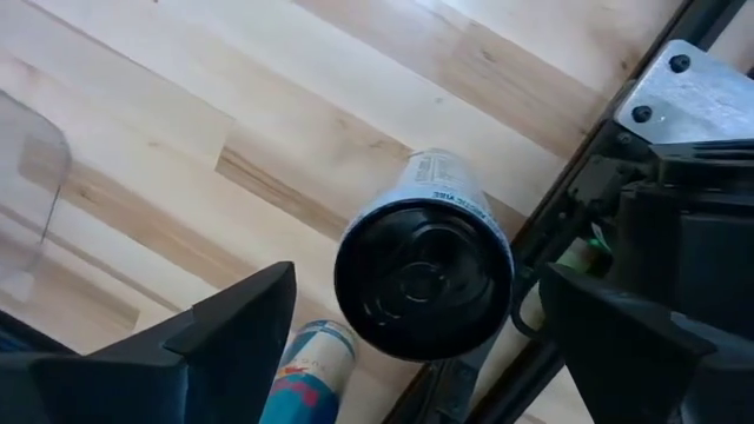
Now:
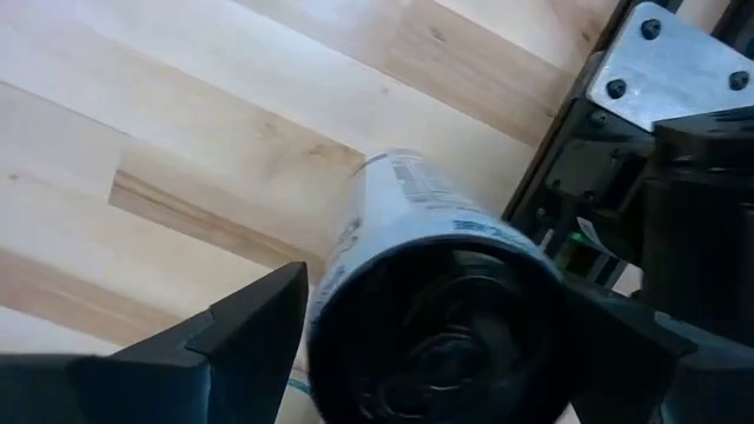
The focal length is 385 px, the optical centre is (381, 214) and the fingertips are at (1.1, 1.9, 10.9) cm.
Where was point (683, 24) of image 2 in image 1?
[712, 61]
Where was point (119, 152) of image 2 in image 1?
[227, 132]
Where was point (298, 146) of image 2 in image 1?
[363, 140]
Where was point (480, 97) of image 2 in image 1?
[521, 112]
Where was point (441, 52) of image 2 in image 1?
[490, 71]
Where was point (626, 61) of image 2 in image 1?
[653, 90]
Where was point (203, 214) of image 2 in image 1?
[282, 187]
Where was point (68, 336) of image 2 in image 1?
[180, 274]
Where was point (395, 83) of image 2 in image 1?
[447, 94]
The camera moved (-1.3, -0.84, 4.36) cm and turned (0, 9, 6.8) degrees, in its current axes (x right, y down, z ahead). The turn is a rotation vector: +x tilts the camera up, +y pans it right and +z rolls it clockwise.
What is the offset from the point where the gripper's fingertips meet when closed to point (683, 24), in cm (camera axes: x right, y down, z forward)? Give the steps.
Same point in image 1: (712, 61)
Lens distortion: small
Corrected for the turn = (712, 61) rotated by (0, -9, -6.8) degrees = (601, 46)
Shift in x = 601 - 683 = -82 px
Pixels from centre = 601 - 381 = 220 px
Depth = (focal length * move right - pixels from centre * move ahead) / shift = (385 * (-1.3) - 220 * 4.36) / (-82) = (-500.5 - 959.2) / (-82) = -1459.7 / (-82) = 17.8 cm
Right of the camera ≈ 14.1 cm
Down from the camera ≈ -8.9 cm
From the fingertips = (right, down, depth) - fingertips = (14.1, -8.9, 17.8) - (1.1, 1.9, 10.9) = (13.0, -10.8, 6.9) cm
Between the fingers? no
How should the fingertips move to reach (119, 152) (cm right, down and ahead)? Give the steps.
Same point in image 1: (227, 132)
Lens distortion: small, but the point shifts too little to triangulate reliably
Depth ≈ 21.3 cm
Right of the camera ≈ -14.7 cm
Down from the camera ≈ -3.5 cm
From the fingertips = (right, down, depth) - fingertips = (-14.7, -3.5, 21.3) - (1.1, 1.9, 10.9) = (-15.8, -5.4, 10.4) cm
Between the fingers? no
